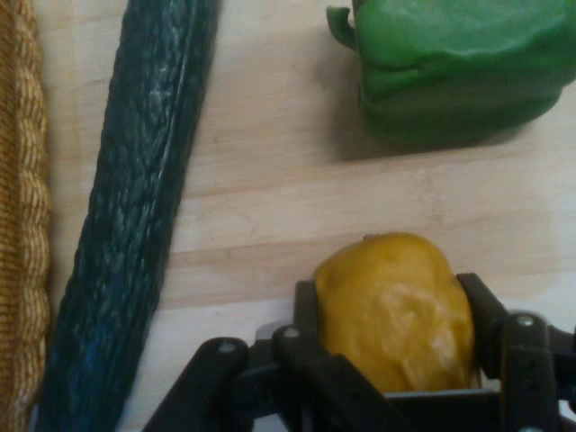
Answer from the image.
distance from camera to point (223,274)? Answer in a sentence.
The distance from the camera to point (223,274) comes out to 21.0 cm.

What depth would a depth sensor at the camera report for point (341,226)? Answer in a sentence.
In this image, the depth of point (341,226) is roughly 20.5 cm.

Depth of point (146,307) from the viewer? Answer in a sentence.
Measured from the camera, point (146,307) is 19.7 cm away.

